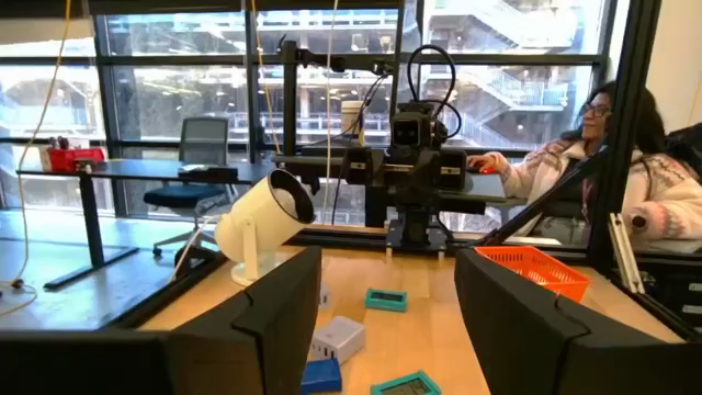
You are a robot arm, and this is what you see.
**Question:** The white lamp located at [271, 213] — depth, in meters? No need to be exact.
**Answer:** 0.55 m

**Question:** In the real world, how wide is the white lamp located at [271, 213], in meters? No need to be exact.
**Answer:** 0.10 m

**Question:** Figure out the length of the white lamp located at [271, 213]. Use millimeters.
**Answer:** 167 mm

